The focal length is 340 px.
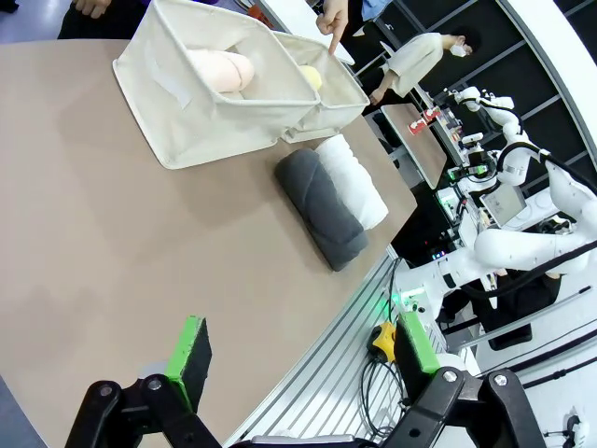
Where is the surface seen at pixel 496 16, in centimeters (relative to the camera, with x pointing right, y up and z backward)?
(259.9, 278.0, -323.2)

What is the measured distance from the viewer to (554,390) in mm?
1431

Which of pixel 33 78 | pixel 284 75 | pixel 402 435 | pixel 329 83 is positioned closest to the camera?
pixel 402 435

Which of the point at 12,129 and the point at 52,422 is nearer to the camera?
the point at 52,422

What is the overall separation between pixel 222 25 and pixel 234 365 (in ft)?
1.801

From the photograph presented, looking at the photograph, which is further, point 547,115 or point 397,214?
point 547,115

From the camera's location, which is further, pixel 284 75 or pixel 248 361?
pixel 284 75

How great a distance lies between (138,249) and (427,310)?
925 mm

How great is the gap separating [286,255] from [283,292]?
6.8 centimetres

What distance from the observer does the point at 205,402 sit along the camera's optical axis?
32.8 cm

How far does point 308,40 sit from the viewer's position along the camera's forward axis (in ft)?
2.462

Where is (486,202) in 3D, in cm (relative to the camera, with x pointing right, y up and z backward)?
(157.2, 22.8, -251.4)

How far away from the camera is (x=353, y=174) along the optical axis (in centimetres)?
68.6

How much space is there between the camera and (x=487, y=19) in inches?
130.92

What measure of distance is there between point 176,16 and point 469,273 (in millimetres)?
975

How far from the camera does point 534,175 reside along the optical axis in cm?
341.1

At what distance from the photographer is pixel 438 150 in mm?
2564

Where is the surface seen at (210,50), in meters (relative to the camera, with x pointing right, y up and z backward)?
(-0.155, 0.318, -0.532)

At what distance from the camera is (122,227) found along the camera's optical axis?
1.155 ft

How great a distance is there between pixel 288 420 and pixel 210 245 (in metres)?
0.373

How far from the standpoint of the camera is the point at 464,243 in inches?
74.36

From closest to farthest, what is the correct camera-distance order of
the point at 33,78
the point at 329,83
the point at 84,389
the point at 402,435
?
the point at 402,435, the point at 84,389, the point at 33,78, the point at 329,83

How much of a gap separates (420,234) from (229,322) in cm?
178.0
